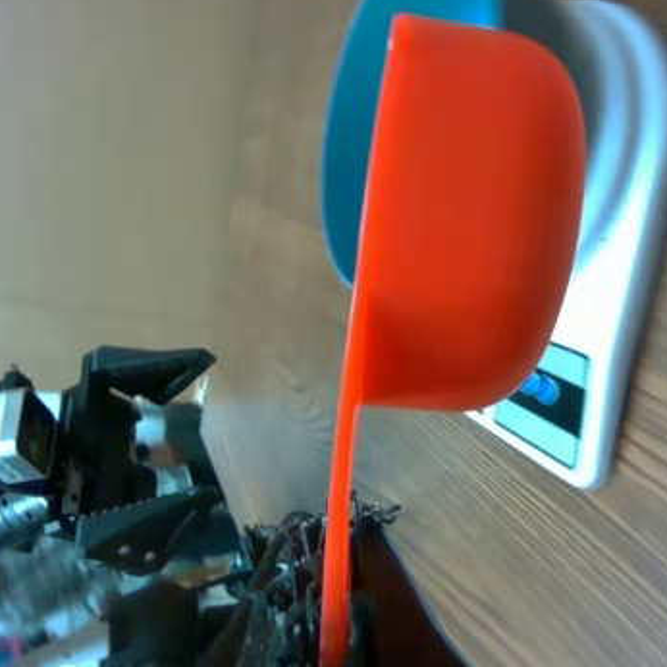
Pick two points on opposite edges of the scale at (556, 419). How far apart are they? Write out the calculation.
Real size ≈ 20.8 cm
Opposite edges: (538, 462), (634, 14)
Apparent size = sqrt((634 - 538)^2 + (462 - 14)^2) = 458 px
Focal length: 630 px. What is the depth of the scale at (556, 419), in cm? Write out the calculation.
Depth = focal length * real size / apparent size = 630 * 20.8 / 458 = 28.6 cm
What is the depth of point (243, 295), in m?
0.97
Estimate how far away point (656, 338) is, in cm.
26.8
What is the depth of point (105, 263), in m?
1.03
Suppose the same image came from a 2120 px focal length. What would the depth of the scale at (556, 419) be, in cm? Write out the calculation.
Depth = focal length * real size / apparent size = 2120 * 20.8 / 458 = 96.3 cm
